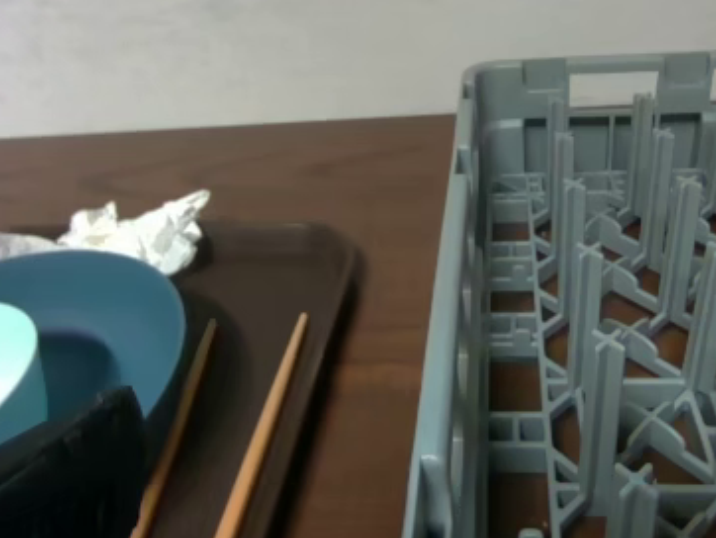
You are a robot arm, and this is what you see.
<question>Which way should the tissue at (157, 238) slide to reach the nearer side edge of the photo, right or left?</question>
<answer>left</answer>
<question>If every pixel's y were replaced by height minus y, which side would the tissue land on, left or right?</question>
<answer>left</answer>
